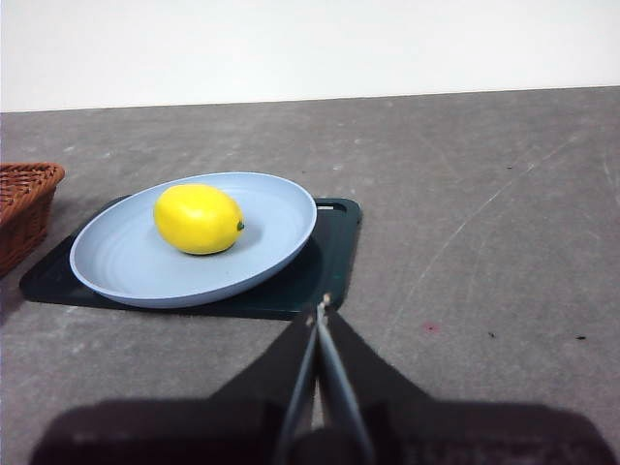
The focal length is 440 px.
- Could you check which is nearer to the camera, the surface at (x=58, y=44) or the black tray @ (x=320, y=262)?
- The black tray @ (x=320, y=262).
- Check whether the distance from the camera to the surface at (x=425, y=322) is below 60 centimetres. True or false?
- True.
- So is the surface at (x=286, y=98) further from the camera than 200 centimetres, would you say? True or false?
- False.
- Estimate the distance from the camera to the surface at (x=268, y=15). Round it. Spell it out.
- Seventy centimetres.
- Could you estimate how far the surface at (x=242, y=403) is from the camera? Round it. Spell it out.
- Six centimetres.
